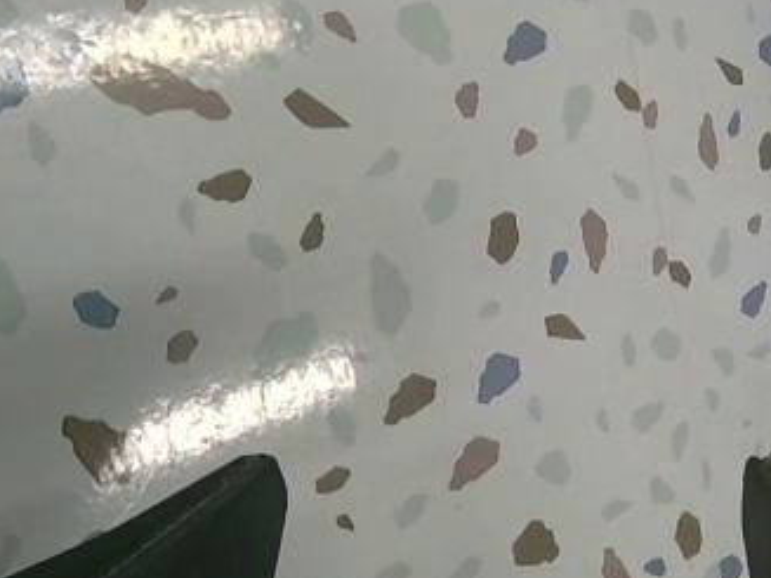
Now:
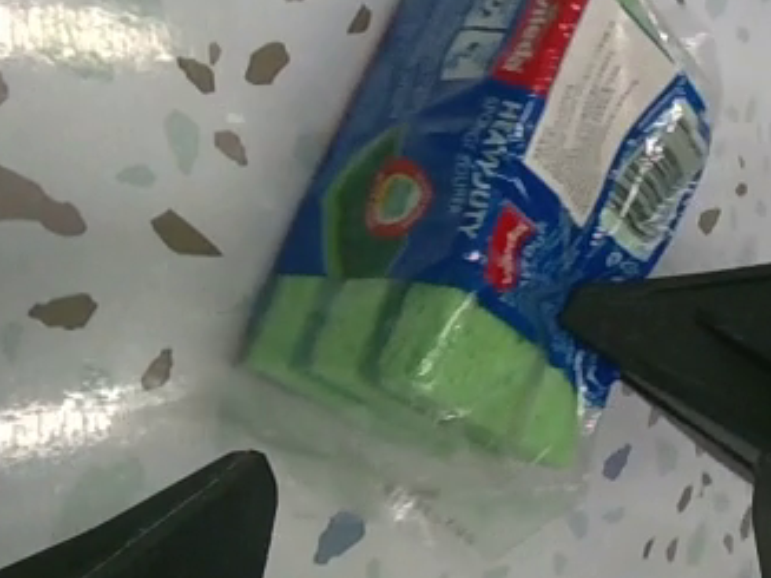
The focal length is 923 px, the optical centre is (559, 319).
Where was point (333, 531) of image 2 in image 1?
[491, 372]
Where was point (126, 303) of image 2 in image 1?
[275, 175]
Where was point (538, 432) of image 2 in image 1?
moved
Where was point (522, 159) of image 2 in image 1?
moved
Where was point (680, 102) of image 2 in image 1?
moved
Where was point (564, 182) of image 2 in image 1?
moved
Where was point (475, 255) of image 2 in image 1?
moved
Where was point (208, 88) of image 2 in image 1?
out of view
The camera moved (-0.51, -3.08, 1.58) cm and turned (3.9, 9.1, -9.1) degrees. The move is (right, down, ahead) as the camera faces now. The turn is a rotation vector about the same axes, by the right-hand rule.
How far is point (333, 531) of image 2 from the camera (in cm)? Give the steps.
In image 1: (491, 372)
Lens distortion: small
Corrected for the turn = (491, 372) rotated by (-3.9, -9.1, 9.1) degrees = (327, 414)
Parallax in y = 414 - 531 = -117 px
Pixels from centre = 414 - 319 = 95 px
Depth = (focal length · move down - pixels from centre · move ahead) / parallax = (923 · (-3.08) - 95 · 1.58) / (-117) = (-2842.84 - 150.1) / (-117) = -2992.94 / (-117) = 25.6 cm
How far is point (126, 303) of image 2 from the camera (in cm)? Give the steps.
In image 1: (275, 175)
Lens distortion: small
Corrected for the turn = (275, 175) rotated by (-3.9, -9.1, 9.1) degrees = (133, 174)
Parallax in y = 174 - 303 = -129 px
Pixels from centre = 174 - 319 = -145 px
Depth = (focal length · move down - pixels from centre · move ahead) / parallax = (923 · (-3.08) - (-145) · 1.58) / (-129) = (-2842.84 - (-229.1)) / (-129) = -2613.74 / (-129) = 20.3 cm
